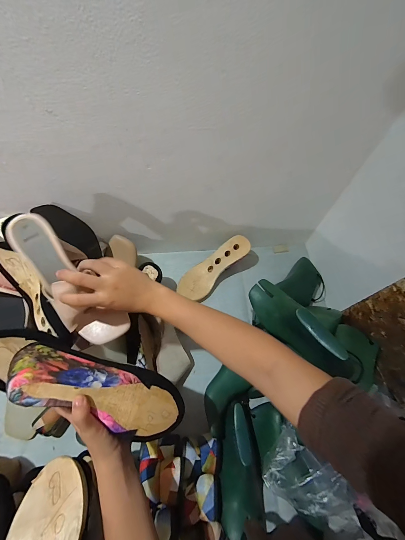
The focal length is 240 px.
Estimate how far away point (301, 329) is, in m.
0.441
